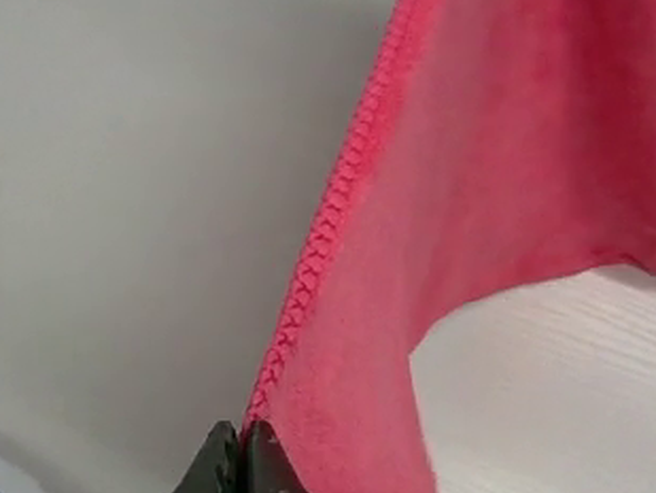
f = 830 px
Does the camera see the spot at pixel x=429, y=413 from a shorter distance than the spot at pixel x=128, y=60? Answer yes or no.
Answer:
Yes
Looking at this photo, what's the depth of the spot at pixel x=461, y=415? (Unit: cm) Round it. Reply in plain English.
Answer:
The camera sees the spot at pixel x=461, y=415 at a depth of 50 centimeters.
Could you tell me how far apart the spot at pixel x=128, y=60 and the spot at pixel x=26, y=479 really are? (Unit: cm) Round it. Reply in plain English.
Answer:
The vector from the spot at pixel x=128, y=60 to the spot at pixel x=26, y=479 has a length of 29 centimeters.
